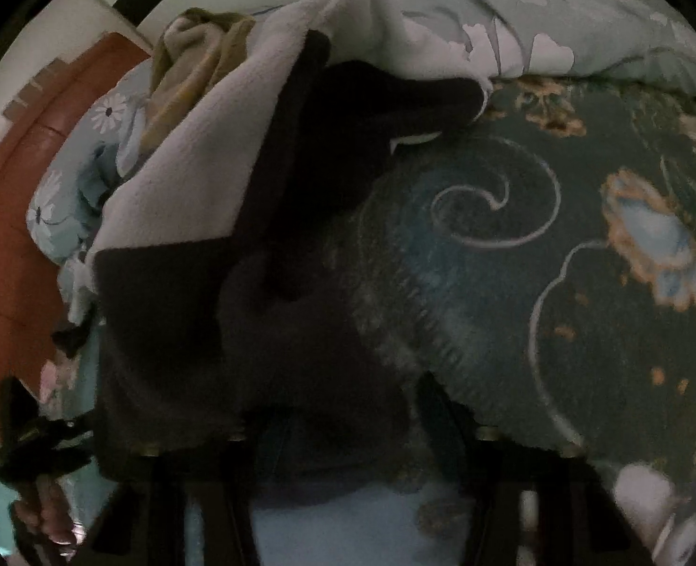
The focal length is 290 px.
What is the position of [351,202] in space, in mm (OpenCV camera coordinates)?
(2, -47, 168)

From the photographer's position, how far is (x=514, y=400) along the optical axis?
0.308 feet

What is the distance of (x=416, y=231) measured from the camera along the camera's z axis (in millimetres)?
144

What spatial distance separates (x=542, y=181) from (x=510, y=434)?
0.410 feet

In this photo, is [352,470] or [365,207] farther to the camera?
[365,207]

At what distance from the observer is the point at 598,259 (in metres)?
0.10

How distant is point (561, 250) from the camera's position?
4.21 inches

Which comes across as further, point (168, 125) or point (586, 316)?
point (168, 125)

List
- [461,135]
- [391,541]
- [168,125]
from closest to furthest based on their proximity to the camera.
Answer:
1. [391,541]
2. [461,135]
3. [168,125]

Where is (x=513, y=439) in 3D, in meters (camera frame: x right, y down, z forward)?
(0.064, 0.059, 0.087)

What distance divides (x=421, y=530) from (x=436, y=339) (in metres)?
0.09

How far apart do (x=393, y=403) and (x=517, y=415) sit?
0.05 m

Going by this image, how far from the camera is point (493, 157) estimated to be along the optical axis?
5.57 inches

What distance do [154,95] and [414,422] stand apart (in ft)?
1.51

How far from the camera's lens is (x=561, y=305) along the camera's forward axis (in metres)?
0.10

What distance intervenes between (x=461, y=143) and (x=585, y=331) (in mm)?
127

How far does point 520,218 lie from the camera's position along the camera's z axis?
4.79 inches

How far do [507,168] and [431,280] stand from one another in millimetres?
80

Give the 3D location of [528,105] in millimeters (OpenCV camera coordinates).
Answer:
(121, -126, 145)

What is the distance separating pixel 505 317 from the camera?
10.9 centimetres

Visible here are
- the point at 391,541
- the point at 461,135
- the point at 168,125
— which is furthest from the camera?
the point at 168,125

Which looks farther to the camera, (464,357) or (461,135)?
(461,135)

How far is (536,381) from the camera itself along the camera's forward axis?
0.09 metres
